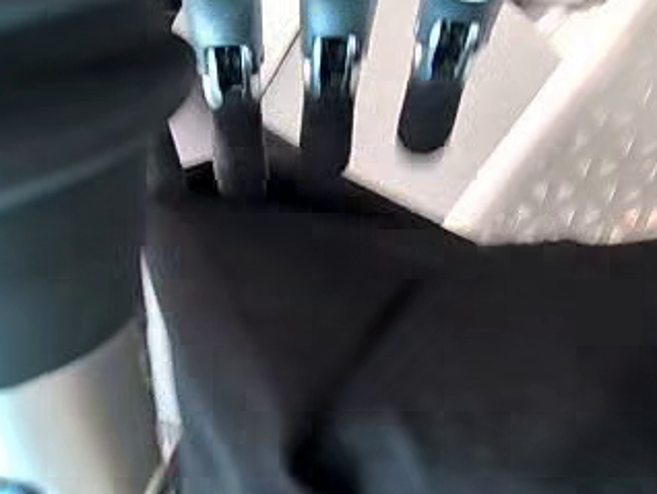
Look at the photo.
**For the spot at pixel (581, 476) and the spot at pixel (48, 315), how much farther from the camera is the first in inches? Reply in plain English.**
That's about 1.7 inches.

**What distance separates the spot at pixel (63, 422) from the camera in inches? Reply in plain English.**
Its depth is about 4.2 inches.

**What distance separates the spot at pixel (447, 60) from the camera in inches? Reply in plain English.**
About 6.0 inches.

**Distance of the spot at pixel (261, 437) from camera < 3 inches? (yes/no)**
no

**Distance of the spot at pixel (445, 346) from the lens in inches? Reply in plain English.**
I'd estimate 6.0 inches.

